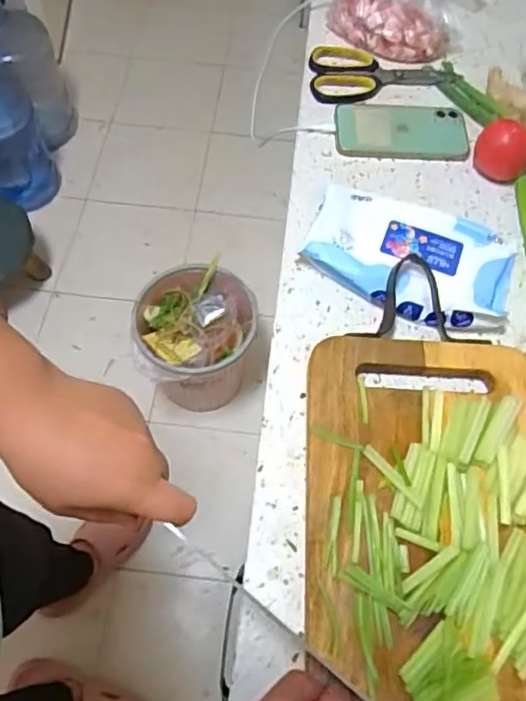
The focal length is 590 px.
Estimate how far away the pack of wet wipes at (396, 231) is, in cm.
57.5
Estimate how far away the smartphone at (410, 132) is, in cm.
67.8
